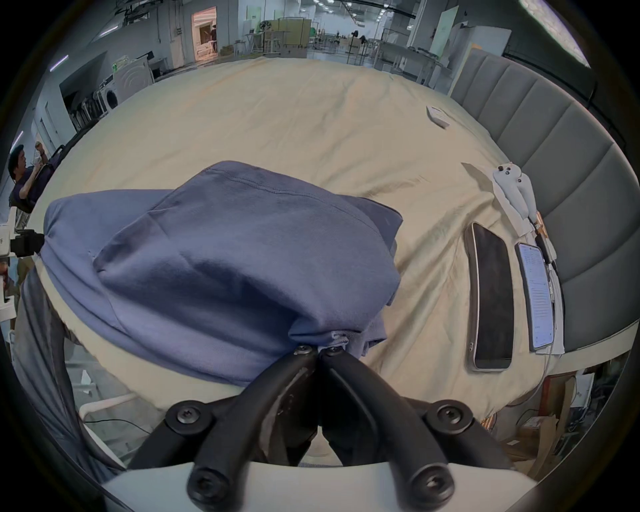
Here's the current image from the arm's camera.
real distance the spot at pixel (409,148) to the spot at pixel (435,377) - 27.9 centimetres
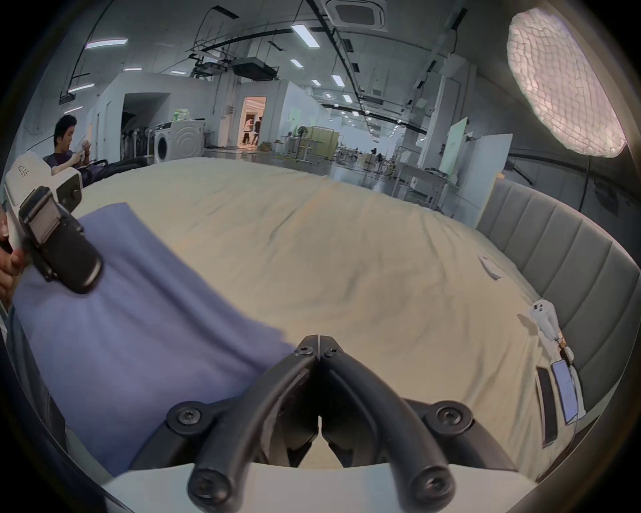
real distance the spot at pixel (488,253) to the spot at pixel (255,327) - 82.4 centimetres
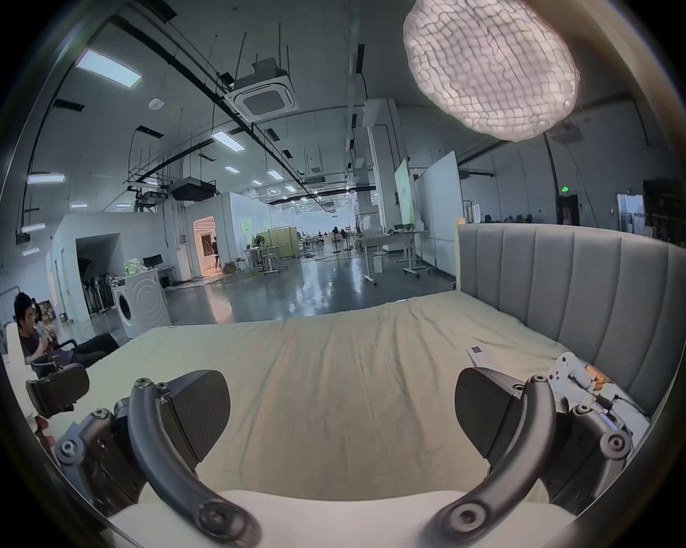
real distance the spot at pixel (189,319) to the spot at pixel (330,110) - 668.3 centimetres
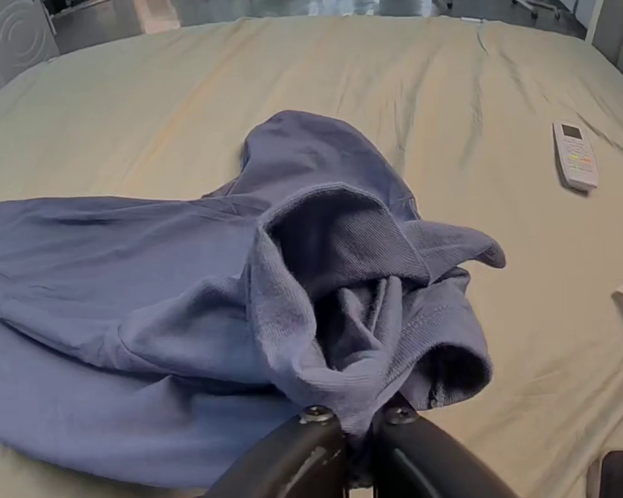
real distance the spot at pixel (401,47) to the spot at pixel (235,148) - 41.4 centimetres
